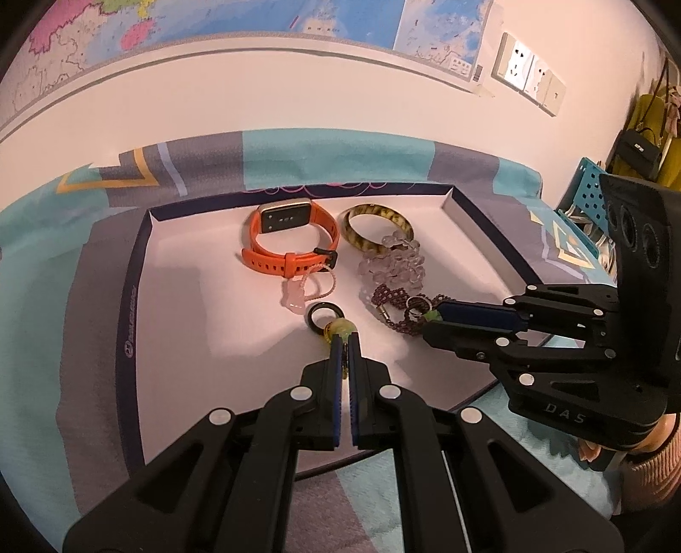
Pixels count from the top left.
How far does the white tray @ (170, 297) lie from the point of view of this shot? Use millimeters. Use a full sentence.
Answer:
The white tray @ (170, 297) lies at roughly 143 millimeters from the camera.
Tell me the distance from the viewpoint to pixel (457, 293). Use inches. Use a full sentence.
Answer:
From the lens, pixel (457, 293) is about 7.6 inches away.
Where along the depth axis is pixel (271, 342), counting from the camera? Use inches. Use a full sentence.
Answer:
Pixel (271, 342) lies at roughly 5.5 inches from the camera.
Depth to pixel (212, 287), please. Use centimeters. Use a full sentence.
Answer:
Along the camera's viewing axis, pixel (212, 287) is 15.5 centimeters out.
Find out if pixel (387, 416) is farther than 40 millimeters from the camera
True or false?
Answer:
true
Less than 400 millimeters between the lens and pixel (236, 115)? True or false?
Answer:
true
